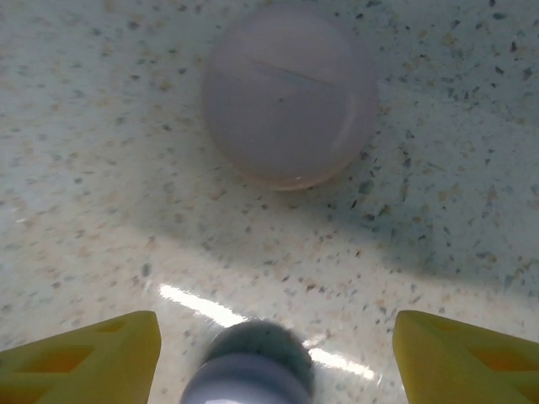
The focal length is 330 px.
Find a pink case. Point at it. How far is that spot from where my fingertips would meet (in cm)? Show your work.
Where the fingertips would meet: pixel (275, 327), depth ≈ 9.3 cm
Pink case: pixel (290, 93), depth ≈ 8.6 cm
Ahead = object depth - fingertip depth = 8.6 - 9.3 = -0.7 cm
Right of the fingertips ≈ 0.4 cm
Down from the fingertips ≈ -6.4 cm
Straight-line distance = √(ahead² + right² + down²) = √((-0.7)² + 0.4² + (-6.4)²) = 6.5 cm
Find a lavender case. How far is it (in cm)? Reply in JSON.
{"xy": [248, 374], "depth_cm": 10.9}
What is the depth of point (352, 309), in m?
0.115
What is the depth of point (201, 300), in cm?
12.4
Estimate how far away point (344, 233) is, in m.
0.110
